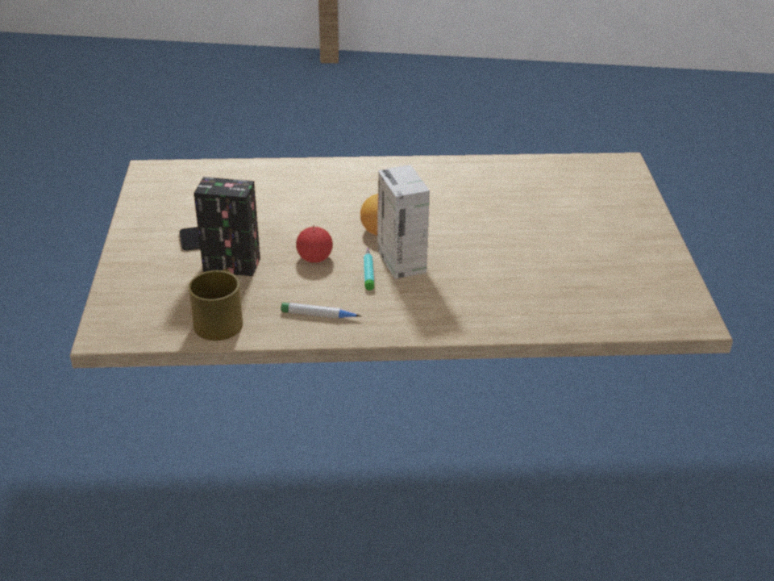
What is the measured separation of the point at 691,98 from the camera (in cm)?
414.5

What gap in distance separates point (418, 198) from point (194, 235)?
17.67 inches

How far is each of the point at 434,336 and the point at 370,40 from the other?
2990 mm

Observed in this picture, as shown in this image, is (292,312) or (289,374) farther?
(289,374)

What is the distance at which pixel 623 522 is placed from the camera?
7.795ft

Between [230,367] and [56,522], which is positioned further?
[230,367]

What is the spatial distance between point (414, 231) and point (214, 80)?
268.4 centimetres

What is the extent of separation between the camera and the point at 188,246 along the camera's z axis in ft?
6.201

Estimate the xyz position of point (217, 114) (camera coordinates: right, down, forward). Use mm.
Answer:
(-655, -676, 3994)

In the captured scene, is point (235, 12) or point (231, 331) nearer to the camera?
point (231, 331)

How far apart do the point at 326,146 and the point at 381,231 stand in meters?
2.008

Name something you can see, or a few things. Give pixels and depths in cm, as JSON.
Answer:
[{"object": "mug", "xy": [218, 311], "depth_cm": 165.2}, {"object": "marker", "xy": [316, 311], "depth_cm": 172.9}]

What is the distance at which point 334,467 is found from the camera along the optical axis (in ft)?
8.225

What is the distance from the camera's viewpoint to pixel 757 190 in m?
3.569

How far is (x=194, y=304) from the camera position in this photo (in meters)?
1.656

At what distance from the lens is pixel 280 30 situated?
4475 millimetres

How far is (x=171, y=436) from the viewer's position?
2.587 metres

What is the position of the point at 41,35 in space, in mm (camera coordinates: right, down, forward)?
(-1535, -1134, 4601)
